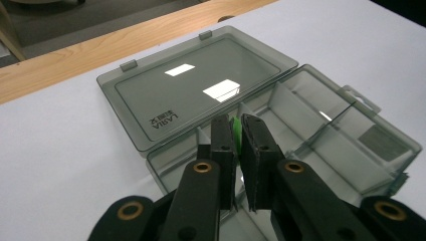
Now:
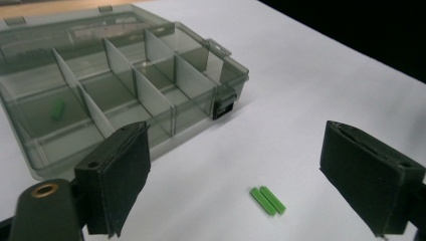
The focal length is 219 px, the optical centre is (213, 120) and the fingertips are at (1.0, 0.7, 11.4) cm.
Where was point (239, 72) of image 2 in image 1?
[404, 145]
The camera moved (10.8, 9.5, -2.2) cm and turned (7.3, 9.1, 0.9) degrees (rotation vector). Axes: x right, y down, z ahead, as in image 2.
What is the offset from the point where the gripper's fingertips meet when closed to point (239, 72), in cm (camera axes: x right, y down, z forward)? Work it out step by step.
Match in image 1: (404, 145)
Lens distortion: small
Without the rotation = (404, 145) rotated by (-7.3, -9.1, -0.9) degrees = (353, 167)
Parallax in x = 353 - 239 = 114 px
Pixels from centre = 353 - 213 = 140 px
Depth = (focal length * move right - pixels from centre * move ahead) / parallax = (219 * 10.8 - 140 * (-2.2)) / 114 = (2365.2 - (-308)) / 114 = 2673.2 / 114 = 23.4 cm
Right of the camera = (x - centre x) * depth / focal length = (239 - 213) * 23.4 / 219 = 2.8 cm
Down from the camera = (y - centre y) * depth / focal length = (72 - 120) * 23.4 / 219 = -5.1 cm
Offset = (right, down, depth) - fingertips = (2.8, -5.1, 23.4) - (1.0, 0.7, 11.4) = (1.8, -5.8, 12.0) cm
Would closing now pinch that exact spot? no
